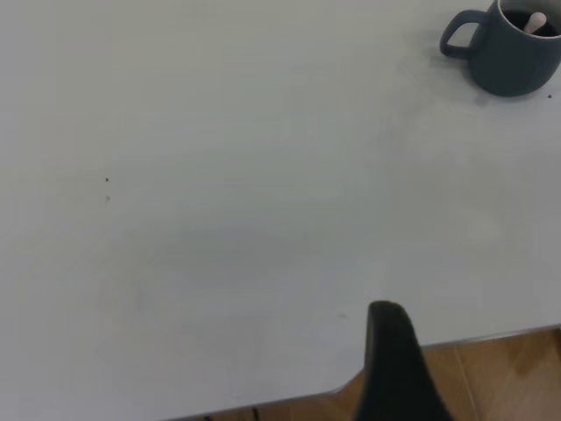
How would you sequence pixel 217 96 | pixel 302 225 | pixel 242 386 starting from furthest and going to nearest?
pixel 217 96
pixel 302 225
pixel 242 386

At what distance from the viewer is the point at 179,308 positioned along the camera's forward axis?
0.478 meters

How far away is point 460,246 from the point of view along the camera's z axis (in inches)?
20.13

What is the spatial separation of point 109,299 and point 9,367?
0.095m

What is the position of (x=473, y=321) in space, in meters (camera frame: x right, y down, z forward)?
(0.166, 0.093, 0.479)

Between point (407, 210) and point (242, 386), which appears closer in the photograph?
point (242, 386)

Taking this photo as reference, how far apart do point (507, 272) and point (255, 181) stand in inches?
10.01

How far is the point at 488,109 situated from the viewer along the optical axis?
0.584 m

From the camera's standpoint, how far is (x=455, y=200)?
0.533 metres

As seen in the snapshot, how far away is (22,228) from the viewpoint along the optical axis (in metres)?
0.509

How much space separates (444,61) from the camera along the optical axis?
612 millimetres

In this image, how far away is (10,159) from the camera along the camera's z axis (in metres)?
0.543

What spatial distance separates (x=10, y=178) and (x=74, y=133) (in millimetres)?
76

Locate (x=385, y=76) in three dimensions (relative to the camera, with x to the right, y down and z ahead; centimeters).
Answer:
(11.0, -15.7, 60.1)

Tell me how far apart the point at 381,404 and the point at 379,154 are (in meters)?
0.488

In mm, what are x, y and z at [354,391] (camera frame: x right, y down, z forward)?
(57, 146, 451)

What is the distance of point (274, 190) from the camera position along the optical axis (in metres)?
0.534

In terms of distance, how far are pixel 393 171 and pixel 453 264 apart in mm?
111

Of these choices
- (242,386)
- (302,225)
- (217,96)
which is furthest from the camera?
(217,96)

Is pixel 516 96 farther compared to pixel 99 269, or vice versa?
pixel 516 96

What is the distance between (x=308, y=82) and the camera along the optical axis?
1.952 feet

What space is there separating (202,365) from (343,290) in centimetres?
13.9

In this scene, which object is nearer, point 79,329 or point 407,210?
point 79,329
